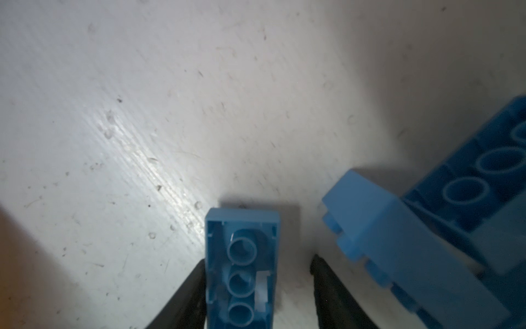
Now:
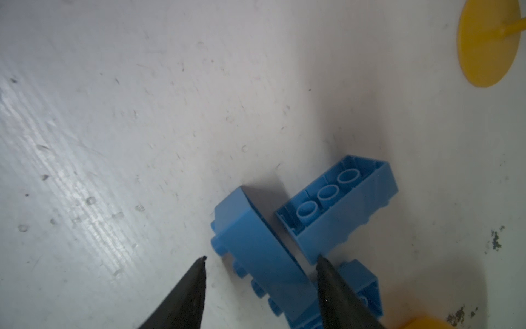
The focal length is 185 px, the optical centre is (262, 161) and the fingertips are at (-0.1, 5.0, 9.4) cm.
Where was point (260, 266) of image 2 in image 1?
[416, 274]
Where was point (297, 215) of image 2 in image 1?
[448, 200]
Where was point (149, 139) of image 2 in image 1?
[241, 131]
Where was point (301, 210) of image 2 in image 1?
[452, 192]
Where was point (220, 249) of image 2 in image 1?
[354, 253]
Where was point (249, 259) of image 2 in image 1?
[401, 266]
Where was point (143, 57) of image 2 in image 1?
[221, 37]
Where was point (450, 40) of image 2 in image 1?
out of view
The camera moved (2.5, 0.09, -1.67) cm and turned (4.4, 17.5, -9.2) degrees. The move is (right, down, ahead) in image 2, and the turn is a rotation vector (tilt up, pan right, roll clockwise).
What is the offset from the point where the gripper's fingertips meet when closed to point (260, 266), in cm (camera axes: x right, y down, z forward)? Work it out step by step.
In image 1: (416, 274)
Lens distortion: small
Without the rotation = (416, 274) rotated by (-4.4, -17.5, 9.2) degrees = (325, 290)
Shift in x = 325 - 260 = 65 px
Pixels from centre = 325 - 262 = 63 px
Depth = (focal length × move right - pixels from centre × move ahead) / shift = (185 × 2.5 - 63 × (-1.67)) / 65 = (462.5 - (-105.21)) / 65 = 567.71 / 65 = 8.7 cm
Right of the camera ≈ -0.1 cm
Down from the camera ≈ 4.6 cm
Offset = (right, down, depth) - fingertips = (-0.1, 4.6, 8.7) - (-0.1, 5.0, 9.4) = (0.0, -0.4, -0.7) cm
Between the fingers? yes
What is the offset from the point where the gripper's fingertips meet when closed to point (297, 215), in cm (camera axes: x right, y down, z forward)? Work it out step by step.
In image 1: (448, 200)
Lens distortion: small
Without the rotation = (448, 200) rotated by (-4.4, -17.5, 9.2) degrees = (354, 226)
Shift in x = 354 - 297 = 57 px
Pixels from centre = 354 - 262 = 92 px
Depth = (focal length × move right - pixels from centre × move ahead) / shift = (185 × 2.5 - 92 × (-1.67)) / 57 = (462.5 - (-153.64)) / 57 = 616.14 / 57 = 10.8 cm
Right of the camera ≈ 2.1 cm
Down from the camera ≈ 3.0 cm
Offset = (right, down, depth) - fingertips = (2.1, 3.0, 10.8) - (-0.1, 5.0, 9.4) = (2.2, -2.0, 1.4) cm
Between the fingers? no
